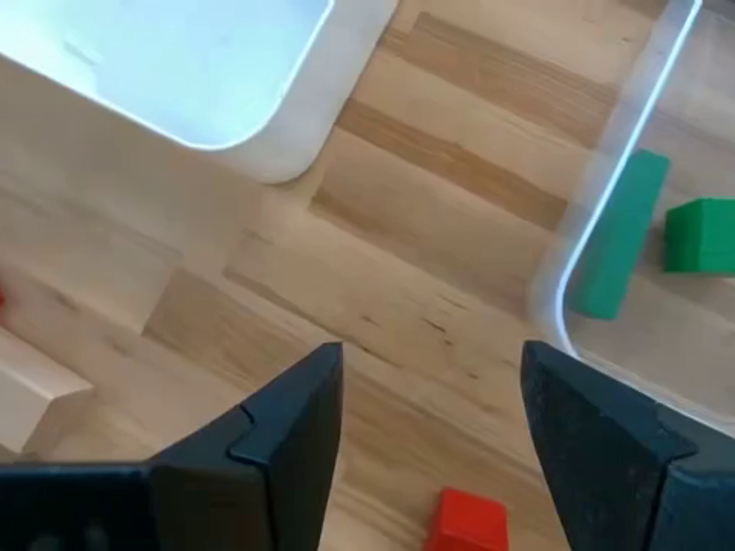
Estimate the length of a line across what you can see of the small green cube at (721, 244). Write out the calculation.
Physical span ≈ 3.1 cm
Edge pixels: (721, 198), (721, 274)
Apparent span = 274 - 198 = 76 px
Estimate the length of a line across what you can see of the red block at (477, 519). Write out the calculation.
Physical span ≈ 3.3 cm
Edge pixels: (434, 519), (506, 519)
Apparent span = 506 - 434 = 72 px
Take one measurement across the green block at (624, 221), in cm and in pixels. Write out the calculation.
Physical span ≈ 7.4 cm
Edge pixels: (589, 315), (650, 152)
Apparent span = √((650 - 589)² + (315 - 152)²) = 174 px
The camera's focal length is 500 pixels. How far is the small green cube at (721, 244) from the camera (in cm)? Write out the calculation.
Distance = focal length × physical span / apparent span = 500 × 3.1 / 76 = 20.4 cm
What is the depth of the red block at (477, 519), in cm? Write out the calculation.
Distance = focal length × physical span / apparent span = 500 × 3.3 / 72 = 22.9 cm
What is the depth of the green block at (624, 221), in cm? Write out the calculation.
Distance = focal length × physical span / apparent span = 500 × 7.4 / 174 = 21.3 cm
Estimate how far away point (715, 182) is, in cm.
23.5
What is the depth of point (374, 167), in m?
0.244
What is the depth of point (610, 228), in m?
0.211
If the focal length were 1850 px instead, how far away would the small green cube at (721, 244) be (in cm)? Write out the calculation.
Distance = focal length × physical span / apparent span = 1850 × 3.1 / 76 = 75.5 cm
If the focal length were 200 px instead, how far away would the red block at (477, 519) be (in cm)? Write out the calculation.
Distance = focal length × physical span / apparent span = 200 × 3.3 / 72 = 9.2 cm
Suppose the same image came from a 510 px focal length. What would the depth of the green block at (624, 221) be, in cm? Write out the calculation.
Distance = focal length × physical span / apparent span = 510 × 7.4 / 174 = 21.7 cm
